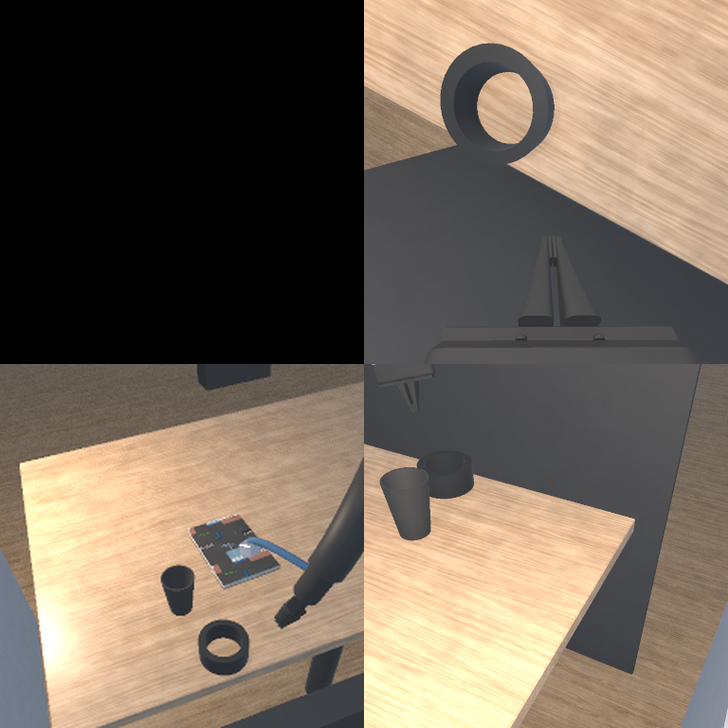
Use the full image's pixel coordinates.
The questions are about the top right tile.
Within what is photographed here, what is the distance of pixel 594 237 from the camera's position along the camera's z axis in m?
0.848

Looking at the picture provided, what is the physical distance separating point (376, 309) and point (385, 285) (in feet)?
0.131

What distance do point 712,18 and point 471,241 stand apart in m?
0.557

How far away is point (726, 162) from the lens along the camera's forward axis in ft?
0.701

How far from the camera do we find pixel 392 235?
1.391 feet

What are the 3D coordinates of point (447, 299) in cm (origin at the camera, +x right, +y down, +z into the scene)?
(-18.5, 21.9, 37.1)

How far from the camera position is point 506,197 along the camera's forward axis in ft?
2.561

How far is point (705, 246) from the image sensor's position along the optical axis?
0.246 m

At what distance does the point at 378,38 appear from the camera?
8.76 inches

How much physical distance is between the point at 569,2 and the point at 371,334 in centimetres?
48.1

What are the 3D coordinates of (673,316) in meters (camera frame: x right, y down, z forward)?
(0.399, 0.422, 0.658)

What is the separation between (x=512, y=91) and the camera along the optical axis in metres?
0.221

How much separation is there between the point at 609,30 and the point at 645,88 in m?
0.063

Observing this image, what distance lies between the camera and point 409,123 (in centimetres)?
114.2

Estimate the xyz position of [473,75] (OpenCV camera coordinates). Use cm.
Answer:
(-6.9, -10.1, 19.0)

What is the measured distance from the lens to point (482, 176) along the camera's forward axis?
2.724 ft

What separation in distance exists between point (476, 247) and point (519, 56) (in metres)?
0.460
